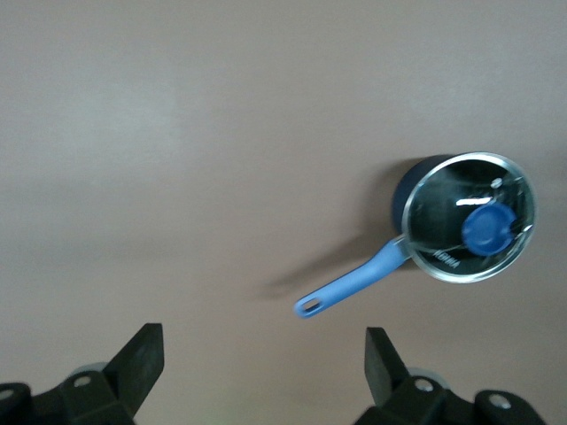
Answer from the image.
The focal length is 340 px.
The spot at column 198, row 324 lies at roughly 57.1cm from the camera.
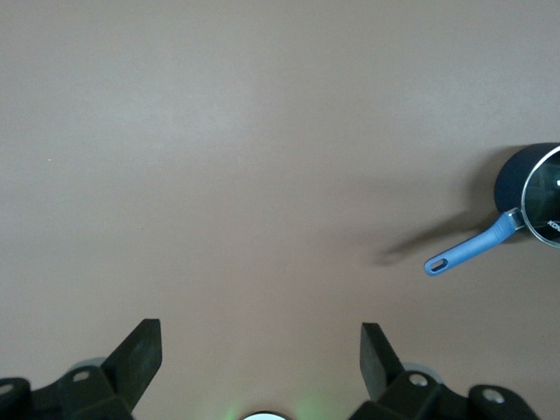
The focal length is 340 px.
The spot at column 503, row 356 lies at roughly 66.8cm from the camera.
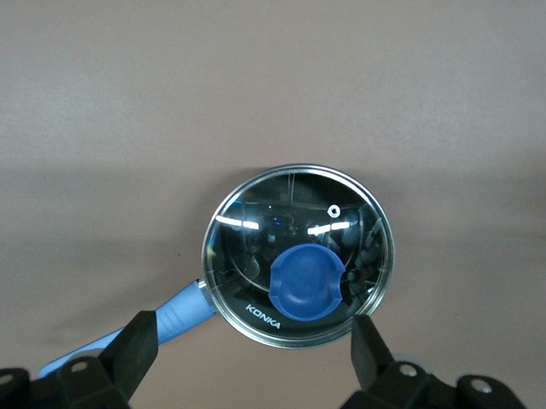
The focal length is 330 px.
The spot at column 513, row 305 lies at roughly 40.9cm from the camera.
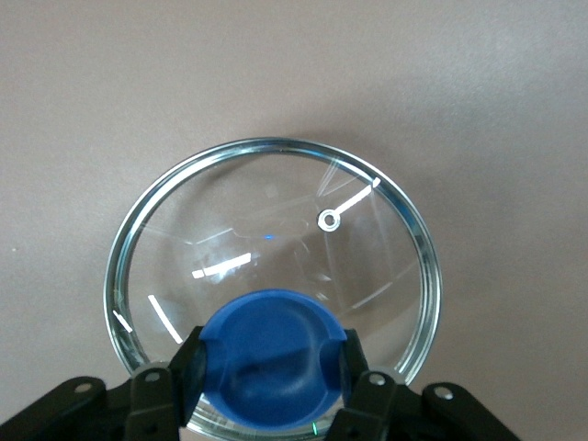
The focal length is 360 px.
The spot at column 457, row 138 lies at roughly 22.2cm from the camera.
